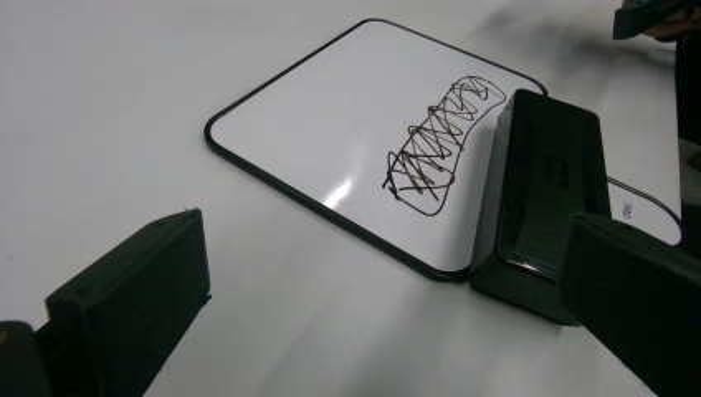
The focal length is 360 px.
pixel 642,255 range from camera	7 centimeters
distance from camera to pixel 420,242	17 centimeters
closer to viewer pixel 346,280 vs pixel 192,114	pixel 346,280
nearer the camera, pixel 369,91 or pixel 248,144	pixel 248,144
